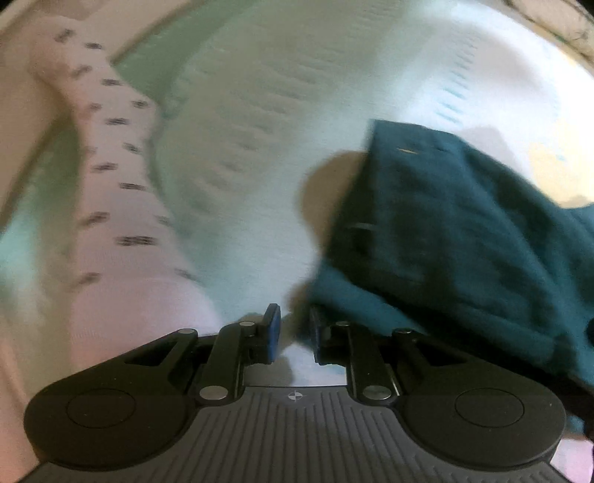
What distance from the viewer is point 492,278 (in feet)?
0.434

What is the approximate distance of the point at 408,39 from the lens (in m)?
0.253

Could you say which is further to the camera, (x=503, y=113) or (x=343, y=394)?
(x=503, y=113)

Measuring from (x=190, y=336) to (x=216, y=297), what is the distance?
98mm

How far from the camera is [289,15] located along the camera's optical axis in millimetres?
285

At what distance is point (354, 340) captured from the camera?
0.088m

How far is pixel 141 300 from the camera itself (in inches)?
5.10

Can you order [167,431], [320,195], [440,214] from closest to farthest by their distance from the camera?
[167,431] → [440,214] → [320,195]

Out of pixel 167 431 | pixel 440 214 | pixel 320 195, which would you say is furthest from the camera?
pixel 320 195

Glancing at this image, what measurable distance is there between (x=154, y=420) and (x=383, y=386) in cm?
5.5

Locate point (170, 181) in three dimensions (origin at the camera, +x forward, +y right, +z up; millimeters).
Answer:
(214, -103, 57)

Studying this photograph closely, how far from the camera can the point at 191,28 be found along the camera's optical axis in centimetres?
28.7

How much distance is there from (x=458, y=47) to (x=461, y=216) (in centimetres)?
29.3

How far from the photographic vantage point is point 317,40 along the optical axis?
0.850 ft

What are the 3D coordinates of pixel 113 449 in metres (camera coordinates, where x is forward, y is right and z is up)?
(0.036, -0.036, -0.040)

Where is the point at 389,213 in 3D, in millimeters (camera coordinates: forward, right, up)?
(158, 57, 21)

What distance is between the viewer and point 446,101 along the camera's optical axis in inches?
8.54

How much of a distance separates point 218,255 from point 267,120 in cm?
12.4

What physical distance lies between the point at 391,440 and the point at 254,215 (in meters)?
0.174

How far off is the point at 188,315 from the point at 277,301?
6.2cm

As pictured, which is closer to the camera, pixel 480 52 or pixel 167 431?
pixel 167 431

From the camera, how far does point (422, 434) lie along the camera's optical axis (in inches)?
1.71

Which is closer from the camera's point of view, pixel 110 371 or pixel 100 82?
pixel 110 371
